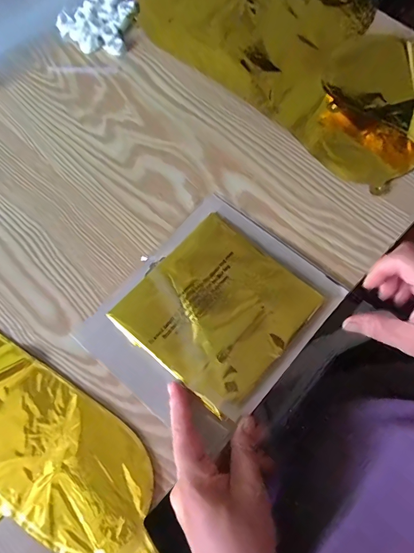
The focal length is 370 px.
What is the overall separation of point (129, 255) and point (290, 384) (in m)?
0.198

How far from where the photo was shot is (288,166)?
1.264 feet

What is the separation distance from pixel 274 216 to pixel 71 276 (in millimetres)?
206

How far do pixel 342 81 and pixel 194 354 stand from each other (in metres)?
0.337

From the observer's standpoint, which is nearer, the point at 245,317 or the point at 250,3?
the point at 245,317

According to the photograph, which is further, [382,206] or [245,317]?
[382,206]

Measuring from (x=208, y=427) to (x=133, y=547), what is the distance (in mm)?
109

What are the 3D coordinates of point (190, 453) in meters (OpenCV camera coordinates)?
(-0.012, 0.127, 0.255)

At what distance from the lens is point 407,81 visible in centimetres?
39.5

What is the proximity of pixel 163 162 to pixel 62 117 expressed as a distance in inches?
5.09

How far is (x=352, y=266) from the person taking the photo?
34.6cm

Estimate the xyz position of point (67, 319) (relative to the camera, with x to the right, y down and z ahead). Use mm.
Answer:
(-130, 40, 340)

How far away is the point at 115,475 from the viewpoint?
0.292 meters

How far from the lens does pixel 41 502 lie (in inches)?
11.20

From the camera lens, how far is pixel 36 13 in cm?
47.0

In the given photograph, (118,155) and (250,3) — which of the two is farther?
(250,3)

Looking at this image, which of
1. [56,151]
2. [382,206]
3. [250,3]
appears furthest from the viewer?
[250,3]

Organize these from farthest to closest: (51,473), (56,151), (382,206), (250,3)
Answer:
1. (250,3)
2. (56,151)
3. (382,206)
4. (51,473)

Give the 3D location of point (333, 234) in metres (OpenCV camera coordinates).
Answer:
(0.122, -0.040, 0.359)

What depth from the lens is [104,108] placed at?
419mm

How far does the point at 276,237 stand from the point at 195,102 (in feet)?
0.595

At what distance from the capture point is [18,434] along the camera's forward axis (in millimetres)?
304

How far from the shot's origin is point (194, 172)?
387 millimetres
